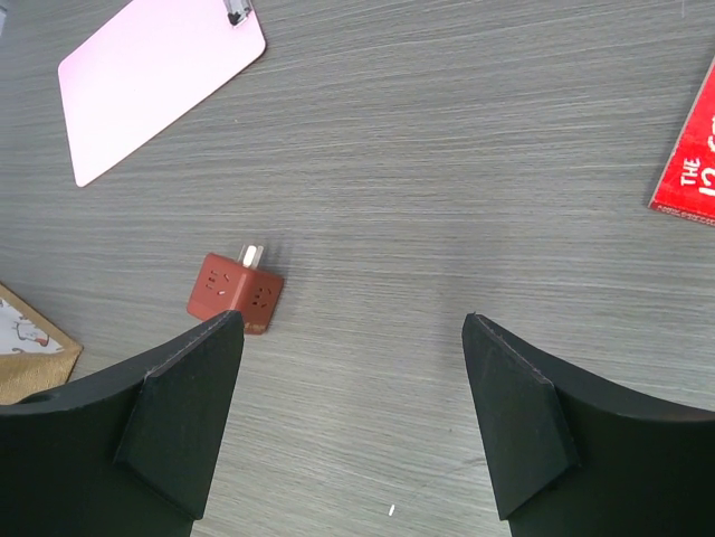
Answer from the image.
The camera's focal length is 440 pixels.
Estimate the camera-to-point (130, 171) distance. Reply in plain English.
I'd say 528 millimeters.
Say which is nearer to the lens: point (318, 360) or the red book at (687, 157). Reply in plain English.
I'd say the red book at (687, 157).
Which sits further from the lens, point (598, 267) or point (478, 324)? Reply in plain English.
Point (598, 267) is further away.
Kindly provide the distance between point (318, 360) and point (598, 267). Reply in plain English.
Around 236 millimeters.
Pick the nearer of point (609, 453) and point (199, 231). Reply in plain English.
Point (609, 453), it seems.
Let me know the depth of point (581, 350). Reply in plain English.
The camera is 310 millimeters from point (581, 350).
